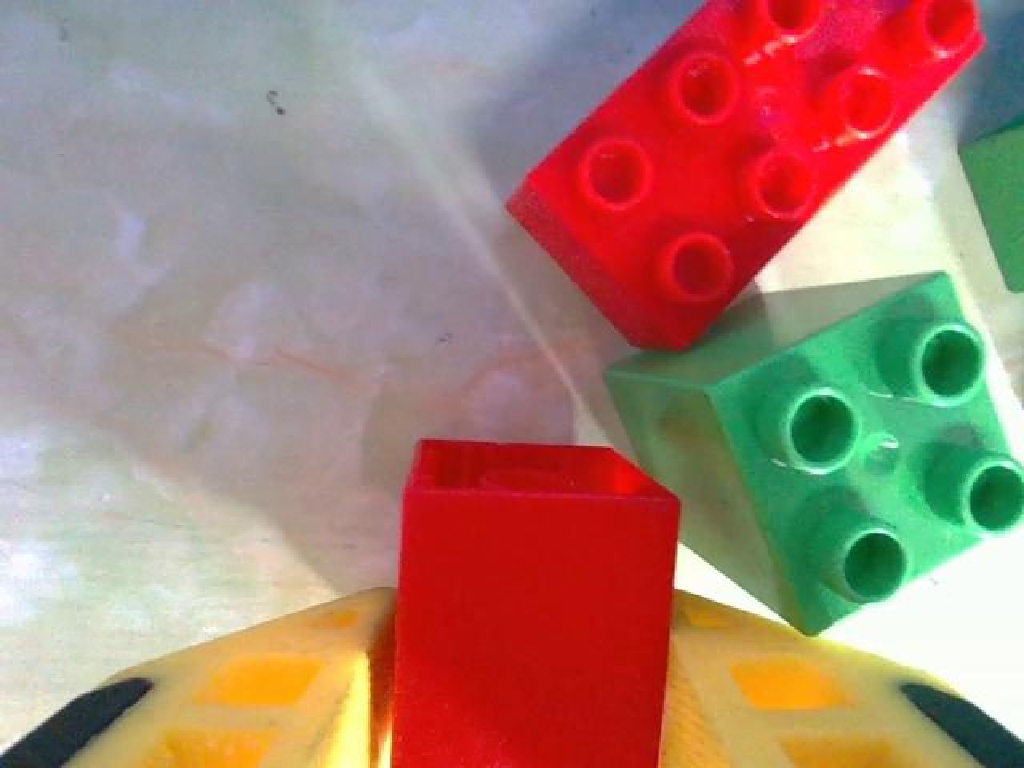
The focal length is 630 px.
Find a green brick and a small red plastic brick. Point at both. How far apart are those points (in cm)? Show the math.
Green brick: pixel (826, 439), depth ≈ 6.7 cm
Small red plastic brick: pixel (666, 200), depth ≈ 8.2 cm
Difference in the image plane ≈ 3.3 cm
Depth difference = 8.2 - 6.7 = 1.5 cm
Distance = √(difference in the image plane² + depth difference²) = √(3.3² + 1.5²) = 3.6 cm
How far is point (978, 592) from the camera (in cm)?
11.9
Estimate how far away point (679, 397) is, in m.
0.078
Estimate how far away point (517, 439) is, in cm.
10.2
